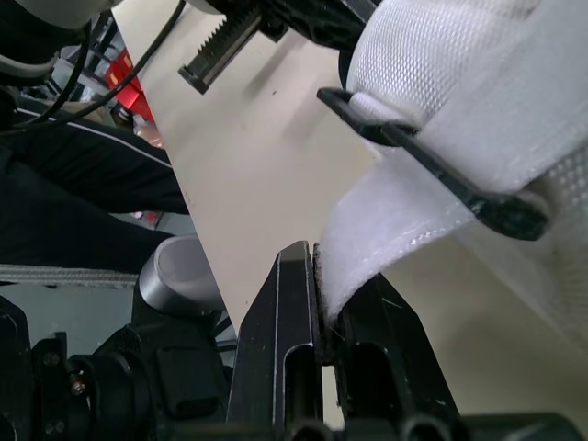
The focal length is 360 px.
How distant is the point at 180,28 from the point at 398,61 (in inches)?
10.29

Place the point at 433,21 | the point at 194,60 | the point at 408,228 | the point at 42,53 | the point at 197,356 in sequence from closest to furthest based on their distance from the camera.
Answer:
the point at 408,228
the point at 433,21
the point at 194,60
the point at 42,53
the point at 197,356

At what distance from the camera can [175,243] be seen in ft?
1.248

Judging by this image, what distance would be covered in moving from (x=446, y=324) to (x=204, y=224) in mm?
143

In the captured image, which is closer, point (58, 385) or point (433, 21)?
point (433, 21)

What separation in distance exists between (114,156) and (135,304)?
0.527m

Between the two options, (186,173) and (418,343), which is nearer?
(418,343)

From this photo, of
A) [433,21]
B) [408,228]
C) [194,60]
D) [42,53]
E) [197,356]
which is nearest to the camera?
[408,228]

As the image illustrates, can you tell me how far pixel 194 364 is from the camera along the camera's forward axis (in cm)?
29.9

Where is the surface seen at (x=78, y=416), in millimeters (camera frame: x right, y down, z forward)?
(-135, 122, 222)

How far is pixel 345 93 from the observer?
3.72 inches

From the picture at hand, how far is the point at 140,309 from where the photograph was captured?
0.357 meters

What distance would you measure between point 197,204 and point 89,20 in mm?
124

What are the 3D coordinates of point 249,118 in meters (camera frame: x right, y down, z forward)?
(-0.027, -0.061, 0.211)

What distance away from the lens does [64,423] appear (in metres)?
0.212

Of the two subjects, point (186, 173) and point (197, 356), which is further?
point (197, 356)

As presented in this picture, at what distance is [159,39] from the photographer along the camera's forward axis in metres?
0.296

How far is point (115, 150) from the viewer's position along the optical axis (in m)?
0.781

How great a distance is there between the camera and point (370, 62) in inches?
3.66

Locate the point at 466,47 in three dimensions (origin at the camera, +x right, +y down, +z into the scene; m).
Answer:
(0.034, -0.035, 0.071)

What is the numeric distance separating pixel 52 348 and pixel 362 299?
24.5cm

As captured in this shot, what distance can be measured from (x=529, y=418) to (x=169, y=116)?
269mm

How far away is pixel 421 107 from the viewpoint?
76 millimetres
